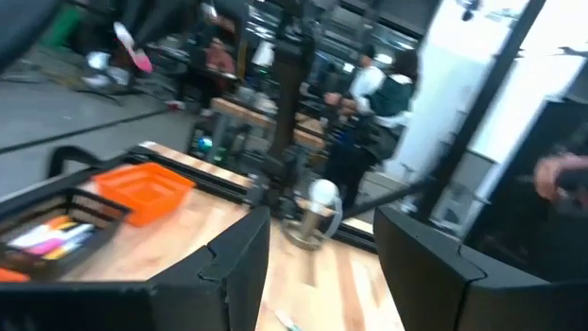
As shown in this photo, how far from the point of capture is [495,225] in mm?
2378

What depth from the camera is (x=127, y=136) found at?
3.09m

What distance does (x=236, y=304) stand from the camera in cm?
6.7

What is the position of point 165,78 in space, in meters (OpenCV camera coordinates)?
(-1.886, -1.273, 4.517)

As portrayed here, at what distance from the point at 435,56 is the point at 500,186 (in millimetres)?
1937

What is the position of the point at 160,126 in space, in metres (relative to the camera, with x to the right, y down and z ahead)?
(-1.609, -0.472, 3.690)

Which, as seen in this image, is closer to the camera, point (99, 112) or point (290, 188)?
point (290, 188)

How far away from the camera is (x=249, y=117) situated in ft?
6.48

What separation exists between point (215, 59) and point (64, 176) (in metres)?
3.61

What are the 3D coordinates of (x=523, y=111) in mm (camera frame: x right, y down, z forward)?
(2312, -549, 3040)

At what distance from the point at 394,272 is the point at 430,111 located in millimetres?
4180

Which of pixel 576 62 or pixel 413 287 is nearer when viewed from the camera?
pixel 413 287

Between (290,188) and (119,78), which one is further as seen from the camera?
(119,78)

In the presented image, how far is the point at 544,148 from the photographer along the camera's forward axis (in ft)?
7.51

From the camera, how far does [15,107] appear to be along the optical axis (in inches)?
109.89

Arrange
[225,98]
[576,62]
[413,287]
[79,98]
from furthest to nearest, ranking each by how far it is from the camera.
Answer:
[79,98] > [576,62] > [225,98] > [413,287]

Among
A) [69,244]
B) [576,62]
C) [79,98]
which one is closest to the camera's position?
[69,244]

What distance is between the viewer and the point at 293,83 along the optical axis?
1.998 feet

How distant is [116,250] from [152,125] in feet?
11.53

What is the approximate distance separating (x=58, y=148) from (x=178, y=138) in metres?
3.05

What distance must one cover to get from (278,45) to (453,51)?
3.84 metres

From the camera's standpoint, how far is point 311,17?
54.7 cm

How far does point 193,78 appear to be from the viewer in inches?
166.03
